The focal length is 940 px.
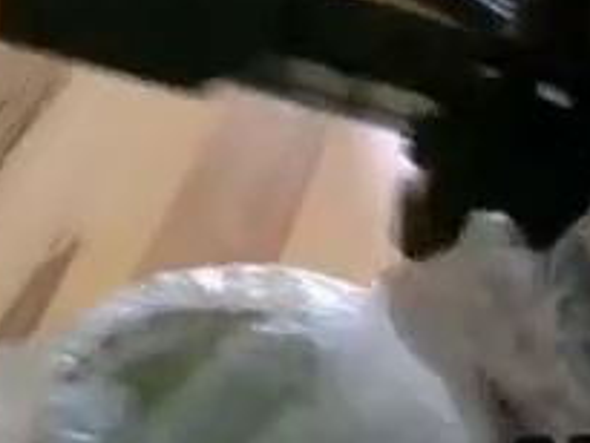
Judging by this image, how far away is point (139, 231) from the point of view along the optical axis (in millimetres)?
342

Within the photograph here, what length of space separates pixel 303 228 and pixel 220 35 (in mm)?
255

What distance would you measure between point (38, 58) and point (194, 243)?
9.2 cm

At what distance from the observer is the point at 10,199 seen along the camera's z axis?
32.7 centimetres

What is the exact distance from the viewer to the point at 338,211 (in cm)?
39.8

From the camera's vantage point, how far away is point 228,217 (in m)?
0.367

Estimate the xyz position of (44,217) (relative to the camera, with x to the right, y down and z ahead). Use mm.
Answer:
(-80, 0, 328)

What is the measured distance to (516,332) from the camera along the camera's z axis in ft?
0.421

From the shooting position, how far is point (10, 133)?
0.346 metres

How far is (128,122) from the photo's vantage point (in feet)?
1.233

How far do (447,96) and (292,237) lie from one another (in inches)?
9.61

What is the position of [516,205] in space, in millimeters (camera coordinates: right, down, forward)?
(32, -2, 132)

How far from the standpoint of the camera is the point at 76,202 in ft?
1.110

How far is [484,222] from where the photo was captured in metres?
0.132

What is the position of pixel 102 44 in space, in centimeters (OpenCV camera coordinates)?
(-2.4, -2.2, 12.8)
